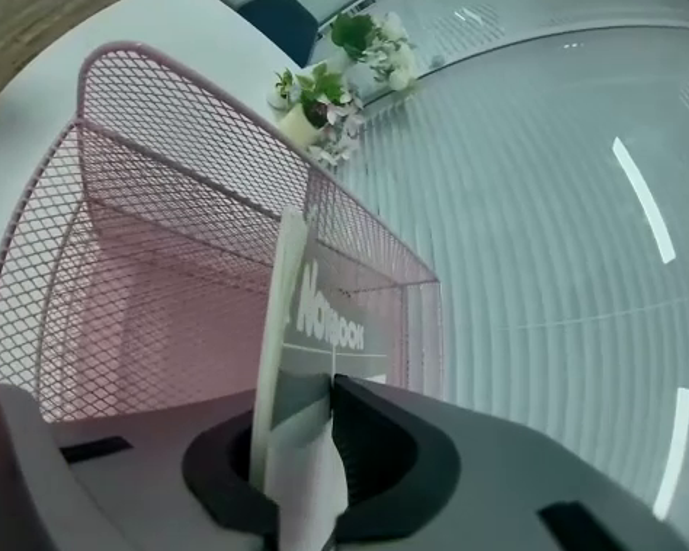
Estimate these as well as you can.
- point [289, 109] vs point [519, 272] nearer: Point [519, 272]
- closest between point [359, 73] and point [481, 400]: Point [481, 400]
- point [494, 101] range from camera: 28.5 cm
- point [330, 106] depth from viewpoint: 37.6 cm
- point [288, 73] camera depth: 38.6 cm
